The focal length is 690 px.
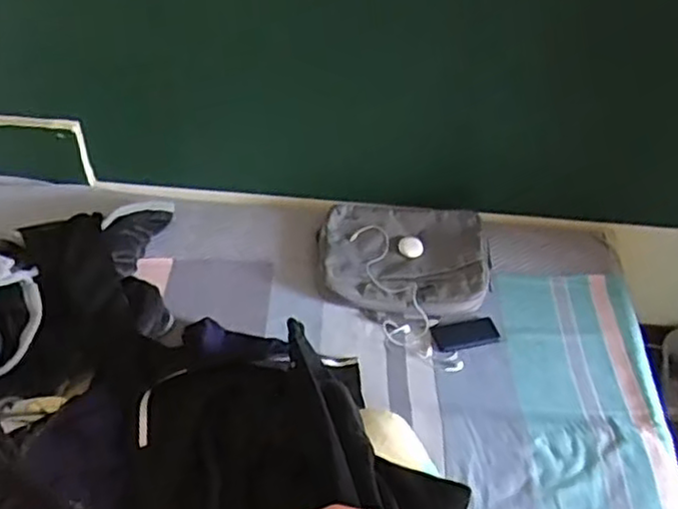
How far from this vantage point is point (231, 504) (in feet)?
3.377

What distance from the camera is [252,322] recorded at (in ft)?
5.515

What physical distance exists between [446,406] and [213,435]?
0.549m

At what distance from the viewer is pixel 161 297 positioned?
164.8 cm

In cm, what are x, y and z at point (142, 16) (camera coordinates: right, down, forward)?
(-55.4, -67.1, 194.6)

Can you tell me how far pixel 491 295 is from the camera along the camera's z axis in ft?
5.704

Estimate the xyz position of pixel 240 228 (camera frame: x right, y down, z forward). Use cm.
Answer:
(-26.4, -6.9, 185.5)

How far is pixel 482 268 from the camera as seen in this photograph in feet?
5.816

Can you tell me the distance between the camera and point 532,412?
4.791 feet

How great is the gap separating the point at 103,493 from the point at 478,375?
823 millimetres

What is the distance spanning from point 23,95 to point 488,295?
1.335 m

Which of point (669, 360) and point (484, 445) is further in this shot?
point (669, 360)

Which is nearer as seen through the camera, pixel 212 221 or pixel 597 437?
pixel 597 437

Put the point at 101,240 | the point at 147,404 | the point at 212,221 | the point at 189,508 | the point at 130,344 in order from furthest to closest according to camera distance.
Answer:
the point at 212,221 → the point at 101,240 → the point at 130,344 → the point at 147,404 → the point at 189,508

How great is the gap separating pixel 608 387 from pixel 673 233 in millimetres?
874

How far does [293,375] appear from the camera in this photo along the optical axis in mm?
1157

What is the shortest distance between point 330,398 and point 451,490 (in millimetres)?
233

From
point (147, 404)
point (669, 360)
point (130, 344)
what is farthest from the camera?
point (669, 360)

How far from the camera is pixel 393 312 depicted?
1670 millimetres

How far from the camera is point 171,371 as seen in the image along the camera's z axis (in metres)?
1.358

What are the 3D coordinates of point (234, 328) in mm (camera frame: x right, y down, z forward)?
(-253, 178, 1673)

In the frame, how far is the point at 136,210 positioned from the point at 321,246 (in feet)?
1.563
